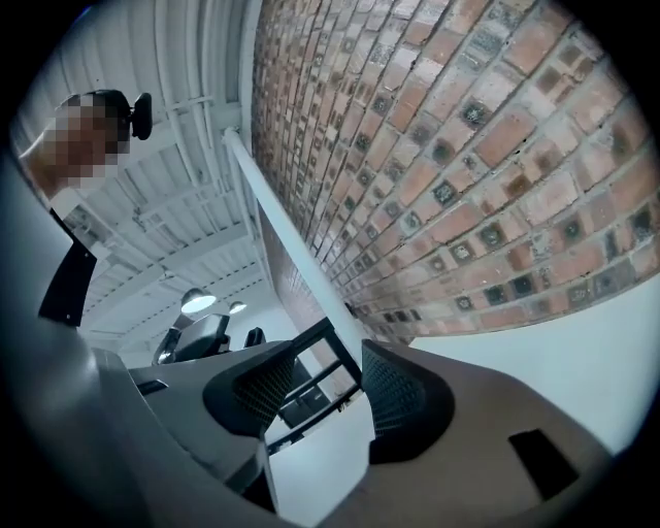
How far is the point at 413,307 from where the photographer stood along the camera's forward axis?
0.487m

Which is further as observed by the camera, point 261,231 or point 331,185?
point 261,231

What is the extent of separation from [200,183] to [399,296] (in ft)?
6.808

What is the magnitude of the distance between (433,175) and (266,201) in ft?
2.443

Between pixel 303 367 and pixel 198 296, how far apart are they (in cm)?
440.7

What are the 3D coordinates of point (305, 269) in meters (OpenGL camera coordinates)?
(-0.105, -0.025, -0.684)

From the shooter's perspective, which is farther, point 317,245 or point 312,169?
point 317,245

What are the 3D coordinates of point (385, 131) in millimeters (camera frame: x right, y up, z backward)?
(135, 322, -298)

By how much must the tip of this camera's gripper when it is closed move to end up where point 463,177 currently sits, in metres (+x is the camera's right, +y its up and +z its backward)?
(0.266, 0.220, -0.116)

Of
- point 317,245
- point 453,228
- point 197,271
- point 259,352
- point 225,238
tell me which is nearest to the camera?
point 259,352

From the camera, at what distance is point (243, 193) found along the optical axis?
167.1 cm

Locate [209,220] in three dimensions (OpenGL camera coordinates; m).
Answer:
(-1.979, 0.729, -2.160)

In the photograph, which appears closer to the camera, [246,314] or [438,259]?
[438,259]

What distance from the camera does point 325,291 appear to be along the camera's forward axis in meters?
0.660

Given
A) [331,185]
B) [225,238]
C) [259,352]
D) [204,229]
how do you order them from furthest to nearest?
[225,238], [204,229], [331,185], [259,352]

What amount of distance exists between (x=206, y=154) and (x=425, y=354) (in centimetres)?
183.6

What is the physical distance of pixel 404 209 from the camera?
0.369 meters

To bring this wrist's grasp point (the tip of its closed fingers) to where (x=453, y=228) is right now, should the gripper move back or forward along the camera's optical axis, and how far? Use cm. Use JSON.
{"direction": "forward", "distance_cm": 18.0}

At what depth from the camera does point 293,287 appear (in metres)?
2.122

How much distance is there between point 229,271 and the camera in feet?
12.856

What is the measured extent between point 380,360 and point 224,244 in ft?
10.222

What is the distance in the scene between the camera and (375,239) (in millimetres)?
504

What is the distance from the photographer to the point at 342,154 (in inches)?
17.23

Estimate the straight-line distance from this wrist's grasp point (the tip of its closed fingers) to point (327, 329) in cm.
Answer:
77.4

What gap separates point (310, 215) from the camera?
795 millimetres

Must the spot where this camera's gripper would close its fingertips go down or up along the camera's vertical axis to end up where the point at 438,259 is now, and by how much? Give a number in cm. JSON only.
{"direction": "up", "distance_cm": 6.5}

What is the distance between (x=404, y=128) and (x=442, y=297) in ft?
1.436
